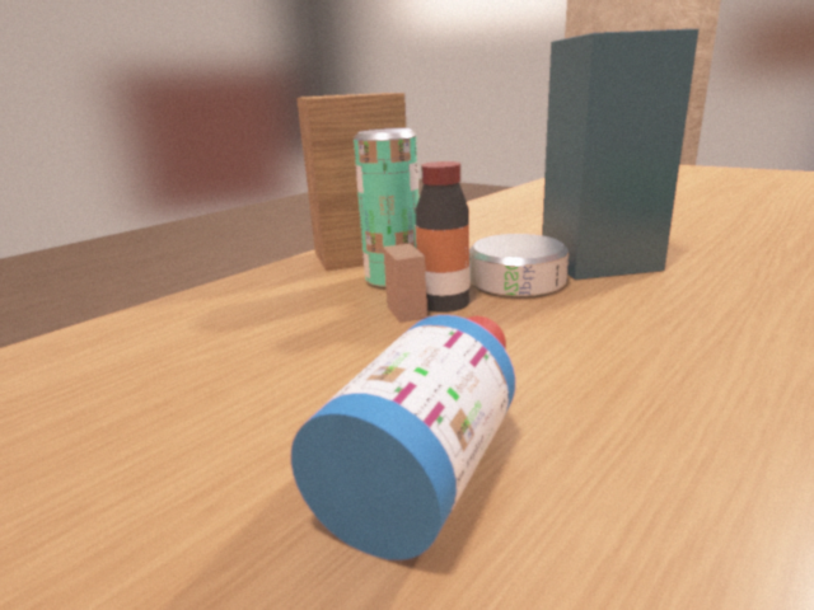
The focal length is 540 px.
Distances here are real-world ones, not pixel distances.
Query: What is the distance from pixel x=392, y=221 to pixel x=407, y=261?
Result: 7cm.
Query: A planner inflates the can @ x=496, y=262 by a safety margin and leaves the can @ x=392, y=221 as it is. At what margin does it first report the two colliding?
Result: 4cm.
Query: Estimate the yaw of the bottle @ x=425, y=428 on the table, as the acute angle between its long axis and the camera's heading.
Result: 28 deg.
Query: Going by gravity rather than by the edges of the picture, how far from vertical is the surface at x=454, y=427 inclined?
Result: 33 deg.
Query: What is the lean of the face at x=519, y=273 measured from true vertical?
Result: 0 deg.
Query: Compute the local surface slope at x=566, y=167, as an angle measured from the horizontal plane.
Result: 90 deg.
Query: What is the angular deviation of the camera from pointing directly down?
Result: 68 deg.
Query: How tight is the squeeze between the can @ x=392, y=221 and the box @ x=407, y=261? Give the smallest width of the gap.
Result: 3cm.
